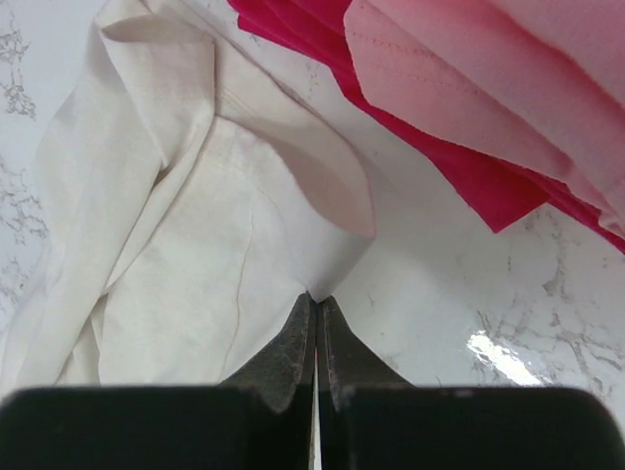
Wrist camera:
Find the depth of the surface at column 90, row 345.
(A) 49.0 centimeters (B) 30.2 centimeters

B

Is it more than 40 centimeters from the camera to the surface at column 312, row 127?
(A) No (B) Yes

A

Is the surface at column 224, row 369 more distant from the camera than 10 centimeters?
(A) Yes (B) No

A

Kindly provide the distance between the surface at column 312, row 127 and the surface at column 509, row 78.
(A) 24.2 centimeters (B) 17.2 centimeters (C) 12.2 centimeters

C

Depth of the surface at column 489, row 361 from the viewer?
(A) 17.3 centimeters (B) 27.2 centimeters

A

